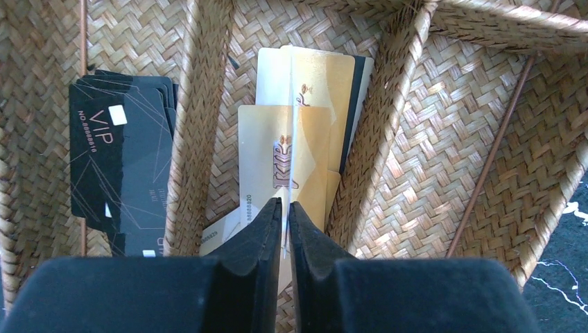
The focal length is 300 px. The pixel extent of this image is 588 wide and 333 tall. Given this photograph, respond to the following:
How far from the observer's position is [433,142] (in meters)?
0.181

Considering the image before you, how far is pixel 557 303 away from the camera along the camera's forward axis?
0.704 ft

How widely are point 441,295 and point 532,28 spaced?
0.133m

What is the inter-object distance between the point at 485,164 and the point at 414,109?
0.056m

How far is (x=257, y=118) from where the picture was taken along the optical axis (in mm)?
175

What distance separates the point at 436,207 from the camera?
194mm

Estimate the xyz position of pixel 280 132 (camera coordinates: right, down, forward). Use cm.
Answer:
(-0.5, -2.1, 17.7)

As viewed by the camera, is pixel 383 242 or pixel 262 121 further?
pixel 383 242

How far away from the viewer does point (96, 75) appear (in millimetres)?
170

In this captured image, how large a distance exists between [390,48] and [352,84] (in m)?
0.029

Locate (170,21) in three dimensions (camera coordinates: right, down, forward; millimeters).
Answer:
(-66, -83, 166)

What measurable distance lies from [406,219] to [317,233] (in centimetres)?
12.2

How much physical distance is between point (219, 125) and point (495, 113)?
0.535ft

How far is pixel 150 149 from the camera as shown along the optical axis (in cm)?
17.7

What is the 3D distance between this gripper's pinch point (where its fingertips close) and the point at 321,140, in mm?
49

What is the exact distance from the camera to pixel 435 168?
0.610 ft

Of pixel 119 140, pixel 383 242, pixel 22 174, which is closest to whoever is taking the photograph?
pixel 22 174

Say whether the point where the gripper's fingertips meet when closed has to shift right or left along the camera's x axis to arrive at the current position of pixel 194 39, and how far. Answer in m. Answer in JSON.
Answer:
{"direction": "left", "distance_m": 0.033}

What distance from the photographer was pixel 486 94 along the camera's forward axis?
17.1 centimetres

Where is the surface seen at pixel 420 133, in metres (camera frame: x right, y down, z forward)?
(0.079, -0.022, 0.180)

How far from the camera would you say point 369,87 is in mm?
168

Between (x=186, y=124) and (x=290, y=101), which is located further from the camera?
(x=290, y=101)

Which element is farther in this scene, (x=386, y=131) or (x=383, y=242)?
(x=383, y=242)

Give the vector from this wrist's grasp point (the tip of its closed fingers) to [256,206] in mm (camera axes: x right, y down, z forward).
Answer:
(-18, 6, 41)

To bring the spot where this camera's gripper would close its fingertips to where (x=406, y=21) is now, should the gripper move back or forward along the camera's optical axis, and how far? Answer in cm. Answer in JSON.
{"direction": "back", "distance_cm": 2.3}

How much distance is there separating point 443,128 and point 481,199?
0.162ft

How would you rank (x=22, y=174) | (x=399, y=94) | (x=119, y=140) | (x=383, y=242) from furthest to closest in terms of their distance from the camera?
(x=383, y=242) → (x=119, y=140) → (x=22, y=174) → (x=399, y=94)
